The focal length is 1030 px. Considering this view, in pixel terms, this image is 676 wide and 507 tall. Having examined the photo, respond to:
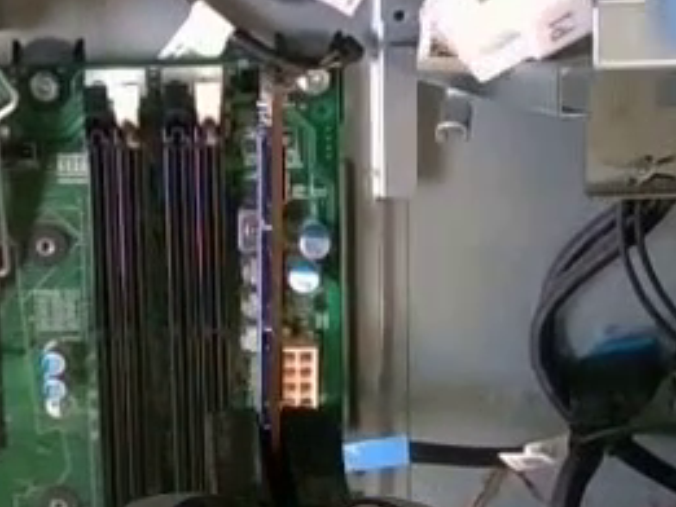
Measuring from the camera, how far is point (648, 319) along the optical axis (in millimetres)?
315

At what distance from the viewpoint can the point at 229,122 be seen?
10.68 inches

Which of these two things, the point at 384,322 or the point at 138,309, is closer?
the point at 138,309

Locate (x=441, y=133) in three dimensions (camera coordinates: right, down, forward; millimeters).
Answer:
(29, -35, 296)

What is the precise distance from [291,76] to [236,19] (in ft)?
0.078

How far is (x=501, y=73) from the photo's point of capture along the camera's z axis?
16.6 cm

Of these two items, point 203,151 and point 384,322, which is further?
point 384,322

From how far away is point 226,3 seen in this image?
27.4cm

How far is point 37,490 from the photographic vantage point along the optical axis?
0.287 metres

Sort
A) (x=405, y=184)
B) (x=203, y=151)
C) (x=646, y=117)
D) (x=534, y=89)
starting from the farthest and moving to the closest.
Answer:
1. (x=405, y=184)
2. (x=203, y=151)
3. (x=646, y=117)
4. (x=534, y=89)

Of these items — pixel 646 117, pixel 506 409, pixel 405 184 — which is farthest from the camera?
pixel 506 409

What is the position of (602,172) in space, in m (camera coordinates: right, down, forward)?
(0.059, -0.019, 0.243)

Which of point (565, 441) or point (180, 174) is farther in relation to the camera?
point (565, 441)

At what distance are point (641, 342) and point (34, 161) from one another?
17.8 centimetres

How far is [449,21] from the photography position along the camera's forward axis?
6.66 inches

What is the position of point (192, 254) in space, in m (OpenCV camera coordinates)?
(-0.039, 0.000, 0.273)

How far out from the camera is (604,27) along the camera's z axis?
0.133 metres

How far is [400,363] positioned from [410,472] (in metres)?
0.033

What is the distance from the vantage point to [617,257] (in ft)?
0.977

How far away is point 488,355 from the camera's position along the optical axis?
1.027ft

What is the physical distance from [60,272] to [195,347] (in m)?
0.042

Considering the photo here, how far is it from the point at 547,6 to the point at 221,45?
12.9cm

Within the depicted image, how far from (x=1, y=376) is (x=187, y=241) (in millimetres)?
65
